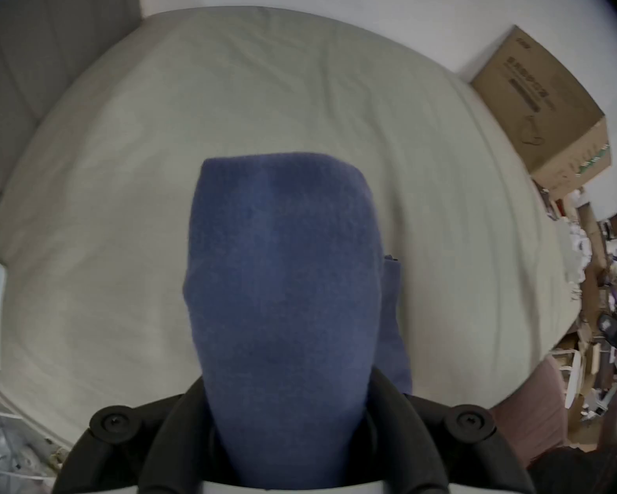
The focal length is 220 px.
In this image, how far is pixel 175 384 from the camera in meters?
0.152

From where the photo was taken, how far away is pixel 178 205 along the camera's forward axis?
19.9cm

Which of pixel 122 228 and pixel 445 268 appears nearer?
pixel 122 228

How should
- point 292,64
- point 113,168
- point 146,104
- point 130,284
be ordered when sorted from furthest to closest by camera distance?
1. point 292,64
2. point 146,104
3. point 113,168
4. point 130,284

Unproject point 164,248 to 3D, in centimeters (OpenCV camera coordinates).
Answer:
(-13.7, 0.2, 18.3)

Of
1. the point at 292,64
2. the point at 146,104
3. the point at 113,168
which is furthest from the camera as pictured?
the point at 292,64

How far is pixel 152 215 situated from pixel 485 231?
48.9 centimetres

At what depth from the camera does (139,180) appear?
0.636 feet

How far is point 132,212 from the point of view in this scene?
0.599 ft

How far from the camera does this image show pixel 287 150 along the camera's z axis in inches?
9.96

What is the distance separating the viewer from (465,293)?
26.0cm

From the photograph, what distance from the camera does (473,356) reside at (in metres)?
0.236

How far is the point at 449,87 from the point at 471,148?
38.6 centimetres

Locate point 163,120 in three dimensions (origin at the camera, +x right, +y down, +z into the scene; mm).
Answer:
(-191, -170, 224)

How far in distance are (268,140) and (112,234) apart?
8.25 inches

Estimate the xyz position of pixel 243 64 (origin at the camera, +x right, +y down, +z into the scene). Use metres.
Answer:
(-0.110, -0.327, 0.299)

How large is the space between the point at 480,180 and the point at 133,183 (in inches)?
23.12

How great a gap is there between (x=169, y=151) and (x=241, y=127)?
9.5cm

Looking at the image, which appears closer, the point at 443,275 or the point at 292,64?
the point at 443,275

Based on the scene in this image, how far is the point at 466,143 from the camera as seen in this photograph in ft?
1.342

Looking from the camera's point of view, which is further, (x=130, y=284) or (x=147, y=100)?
(x=147, y=100)

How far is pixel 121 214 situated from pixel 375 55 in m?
0.691

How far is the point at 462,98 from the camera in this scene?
22.07 inches
